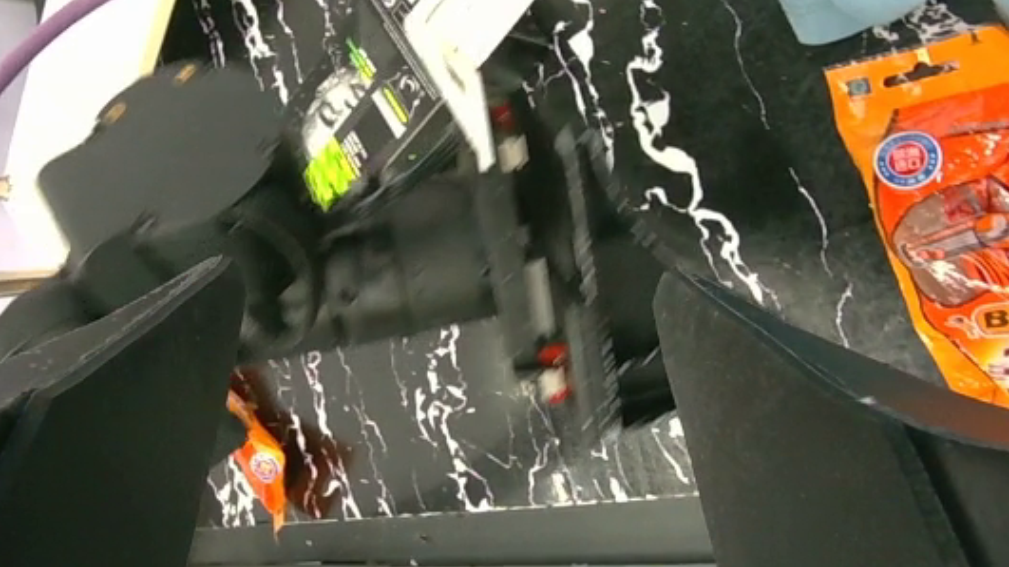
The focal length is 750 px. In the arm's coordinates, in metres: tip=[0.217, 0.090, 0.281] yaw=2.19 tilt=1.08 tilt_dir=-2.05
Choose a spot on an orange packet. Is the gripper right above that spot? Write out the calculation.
Orange packet: at (956, 221)
Going straight down, the gripper lands at: (813, 240)
Offset right in the image ≈ 0.060 m
Offset up in the image ≈ 0.010 m
Image right, in the arm's axes = (cos(yaw), sin(yaw)) = (cos(2.19), sin(2.19)) = (-0.580, 0.814)
Image up, in the arm's axes = (-sin(yaw), cos(yaw)) = (-0.814, -0.580)
Move = offset right × image right + offset up × image up = 0.060 × (-0.580, 0.814) + 0.010 × (-0.814, -0.580) = (-0.043, 0.043) m
Target = tip + move = (0.217, 0.090) + (-0.043, 0.043) = (0.174, 0.133) m
Length of the move = √((-0.043)² + 0.043²) = 0.061 m
Lined up (within 0.02 m)? 0.061 ≥ 0.02, so no
